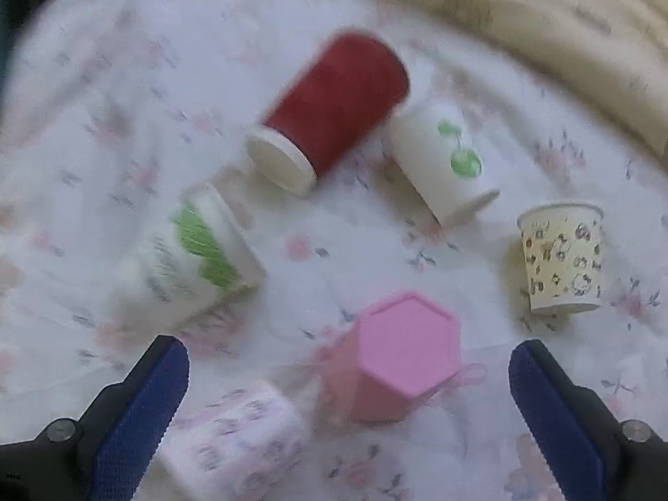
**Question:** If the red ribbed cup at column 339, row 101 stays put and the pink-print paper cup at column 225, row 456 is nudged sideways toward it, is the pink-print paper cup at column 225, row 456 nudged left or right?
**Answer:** Right

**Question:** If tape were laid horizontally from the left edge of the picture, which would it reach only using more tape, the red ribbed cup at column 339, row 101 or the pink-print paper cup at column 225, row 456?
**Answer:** The red ribbed cup

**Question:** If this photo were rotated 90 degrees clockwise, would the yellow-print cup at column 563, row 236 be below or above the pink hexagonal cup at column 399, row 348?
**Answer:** Below

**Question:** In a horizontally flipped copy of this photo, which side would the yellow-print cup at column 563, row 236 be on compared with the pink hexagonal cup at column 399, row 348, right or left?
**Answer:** Left

